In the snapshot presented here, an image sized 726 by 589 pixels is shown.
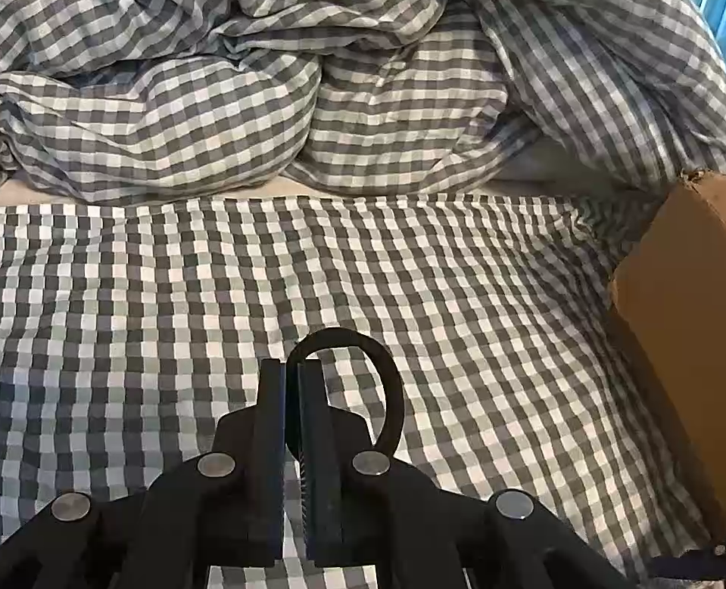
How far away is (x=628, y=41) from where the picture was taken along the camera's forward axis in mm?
282

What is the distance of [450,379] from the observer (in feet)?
0.961

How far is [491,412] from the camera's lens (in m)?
0.280

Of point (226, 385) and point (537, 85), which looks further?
point (537, 85)

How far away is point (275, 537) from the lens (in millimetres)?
72

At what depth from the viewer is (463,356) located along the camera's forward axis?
307 mm

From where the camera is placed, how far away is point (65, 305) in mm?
242

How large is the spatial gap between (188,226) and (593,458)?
1.050 ft

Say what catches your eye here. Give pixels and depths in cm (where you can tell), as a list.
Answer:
- thin black ring (391, 396)
- checked sheet (39, 343): 22.1 cm

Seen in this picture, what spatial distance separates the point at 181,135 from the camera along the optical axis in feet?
1.005

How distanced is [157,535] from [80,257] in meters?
0.263

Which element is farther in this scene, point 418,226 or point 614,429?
point 418,226

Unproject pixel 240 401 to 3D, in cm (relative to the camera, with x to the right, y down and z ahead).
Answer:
(-6.5, 5.9, 24.3)

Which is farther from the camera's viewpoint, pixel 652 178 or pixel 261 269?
pixel 652 178

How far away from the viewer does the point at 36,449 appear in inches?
7.21

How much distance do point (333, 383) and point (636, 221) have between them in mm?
353

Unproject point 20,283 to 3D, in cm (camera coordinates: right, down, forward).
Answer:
(-21.6, -0.3, 23.9)

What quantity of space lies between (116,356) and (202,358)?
50 millimetres
